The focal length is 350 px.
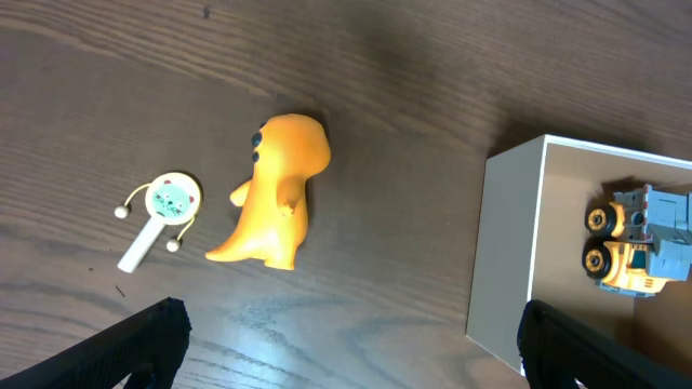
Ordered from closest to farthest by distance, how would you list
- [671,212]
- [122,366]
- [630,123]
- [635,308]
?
[122,366]
[671,212]
[635,308]
[630,123]

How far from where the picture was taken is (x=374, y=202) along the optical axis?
1.183ft

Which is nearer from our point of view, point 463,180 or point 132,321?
point 132,321

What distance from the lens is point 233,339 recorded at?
0.334m

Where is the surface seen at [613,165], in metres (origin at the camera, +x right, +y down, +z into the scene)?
(0.237, -0.026, 0.311)

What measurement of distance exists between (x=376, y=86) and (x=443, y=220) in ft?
0.519

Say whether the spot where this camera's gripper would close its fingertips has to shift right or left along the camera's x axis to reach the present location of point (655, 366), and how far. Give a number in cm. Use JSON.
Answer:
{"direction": "right", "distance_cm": 5.3}

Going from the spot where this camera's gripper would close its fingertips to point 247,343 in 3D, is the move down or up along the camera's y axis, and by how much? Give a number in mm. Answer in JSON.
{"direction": "down", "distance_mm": 109}

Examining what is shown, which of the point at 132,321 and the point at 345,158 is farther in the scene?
the point at 345,158

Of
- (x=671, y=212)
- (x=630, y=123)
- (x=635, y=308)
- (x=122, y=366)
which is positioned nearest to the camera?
(x=122, y=366)

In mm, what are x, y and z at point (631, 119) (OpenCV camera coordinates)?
(324, -86, 398)

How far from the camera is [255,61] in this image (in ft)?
1.196

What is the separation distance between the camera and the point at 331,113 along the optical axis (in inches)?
14.41

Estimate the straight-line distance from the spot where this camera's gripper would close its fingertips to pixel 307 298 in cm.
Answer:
26.2

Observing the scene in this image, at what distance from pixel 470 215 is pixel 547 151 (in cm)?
9.8

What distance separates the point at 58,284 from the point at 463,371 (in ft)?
1.308

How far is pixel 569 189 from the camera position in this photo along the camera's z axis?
0.378 m

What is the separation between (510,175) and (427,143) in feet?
0.301

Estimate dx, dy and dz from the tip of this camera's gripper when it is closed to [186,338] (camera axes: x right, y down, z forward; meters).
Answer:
(-0.046, 0.008, 0.005)

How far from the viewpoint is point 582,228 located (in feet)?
1.233

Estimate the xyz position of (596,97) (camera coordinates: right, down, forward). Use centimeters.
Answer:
(28.2, -11.1, 39.7)

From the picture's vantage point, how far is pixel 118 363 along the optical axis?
0.071m

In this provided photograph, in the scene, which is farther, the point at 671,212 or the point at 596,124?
the point at 596,124

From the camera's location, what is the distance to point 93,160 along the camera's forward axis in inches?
13.35

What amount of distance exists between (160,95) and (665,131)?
1.829ft

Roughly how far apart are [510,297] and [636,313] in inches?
7.68

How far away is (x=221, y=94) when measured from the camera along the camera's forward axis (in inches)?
14.08
